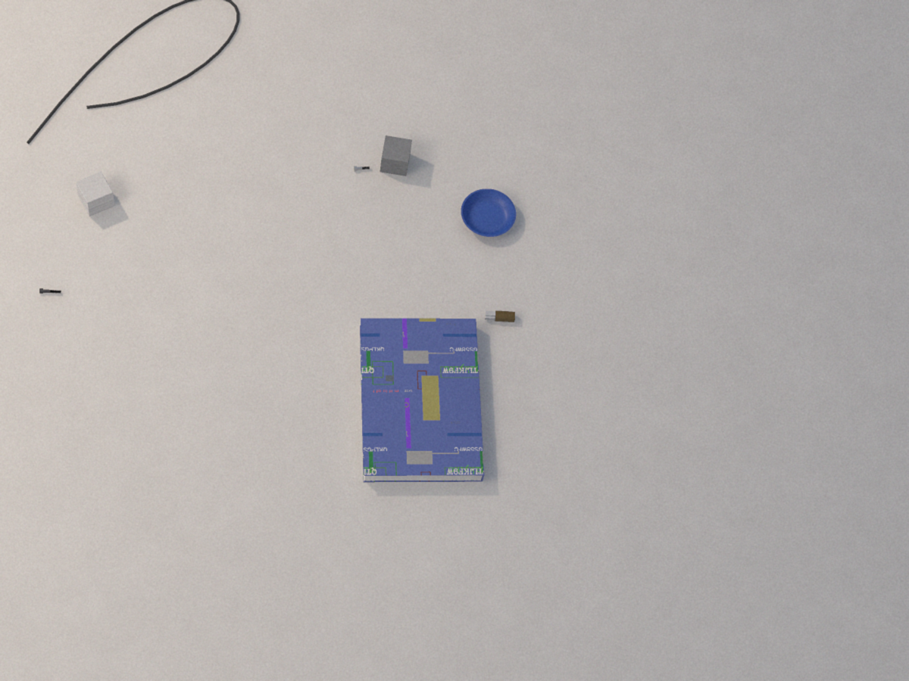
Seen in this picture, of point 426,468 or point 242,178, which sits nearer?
point 426,468

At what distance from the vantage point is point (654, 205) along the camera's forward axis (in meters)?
3.027

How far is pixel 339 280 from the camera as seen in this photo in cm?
291.9

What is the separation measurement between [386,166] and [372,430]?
44.2cm

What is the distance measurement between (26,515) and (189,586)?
24.9 cm

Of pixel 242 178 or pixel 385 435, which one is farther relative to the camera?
pixel 242 178

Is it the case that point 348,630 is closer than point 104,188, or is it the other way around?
point 348,630

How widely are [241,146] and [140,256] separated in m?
0.243

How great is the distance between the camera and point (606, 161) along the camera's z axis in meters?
3.055

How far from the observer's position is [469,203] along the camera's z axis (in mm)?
2987

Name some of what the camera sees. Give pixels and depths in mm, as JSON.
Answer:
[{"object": "book", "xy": [420, 400], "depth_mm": 2818}, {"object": "cube", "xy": [95, 194], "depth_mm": 2899}]

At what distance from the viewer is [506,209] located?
9.814 feet

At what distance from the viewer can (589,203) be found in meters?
3.019

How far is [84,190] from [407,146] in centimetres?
48.7

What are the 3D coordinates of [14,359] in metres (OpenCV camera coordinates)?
(-0.630, 0.028, 2.814)

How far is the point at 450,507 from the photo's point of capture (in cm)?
277.5

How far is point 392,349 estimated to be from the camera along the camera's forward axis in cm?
284.9

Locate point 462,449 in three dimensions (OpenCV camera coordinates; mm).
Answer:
(11, 155, 2790)
